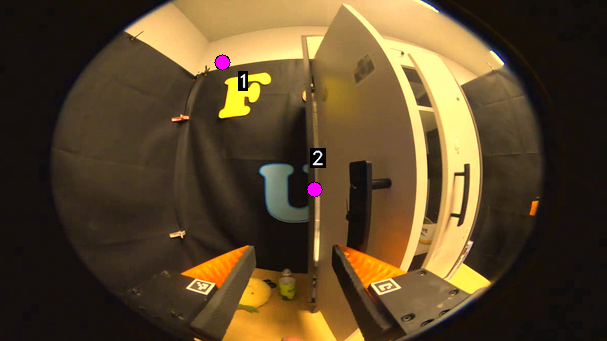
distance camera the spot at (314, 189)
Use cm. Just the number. 35.7
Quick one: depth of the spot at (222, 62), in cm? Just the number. 81.2
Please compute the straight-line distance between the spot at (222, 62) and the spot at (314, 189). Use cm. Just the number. 117.7
